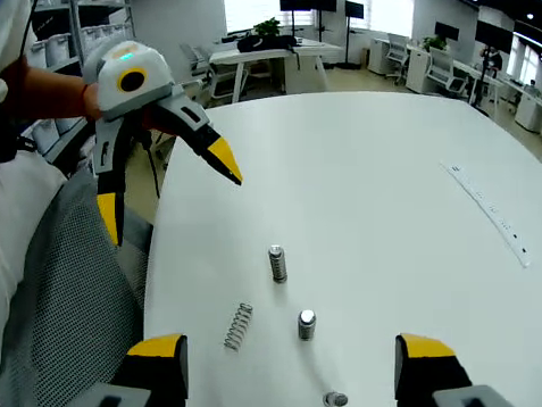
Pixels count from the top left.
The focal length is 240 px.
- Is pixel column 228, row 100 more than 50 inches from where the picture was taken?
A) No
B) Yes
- B
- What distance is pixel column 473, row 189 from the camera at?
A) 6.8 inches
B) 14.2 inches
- B
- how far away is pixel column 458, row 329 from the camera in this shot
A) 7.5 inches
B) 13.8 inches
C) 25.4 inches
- A
